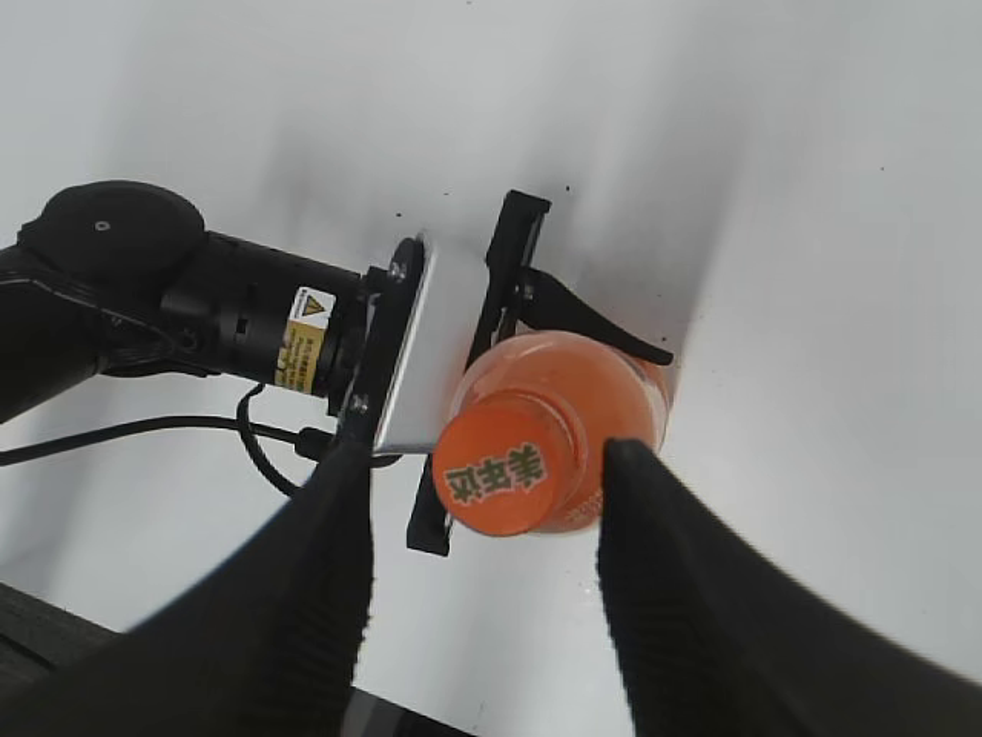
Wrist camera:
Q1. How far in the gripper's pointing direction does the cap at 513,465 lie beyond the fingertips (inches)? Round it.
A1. 1 in.

